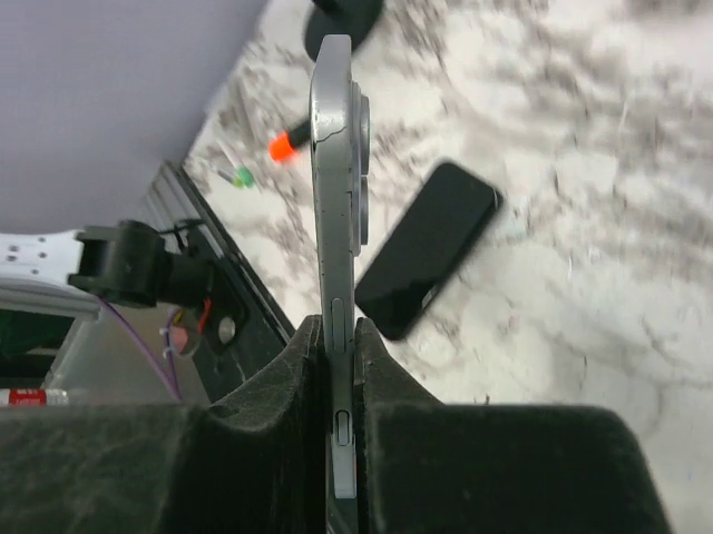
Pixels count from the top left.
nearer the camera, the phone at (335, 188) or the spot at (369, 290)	phone at (335, 188)
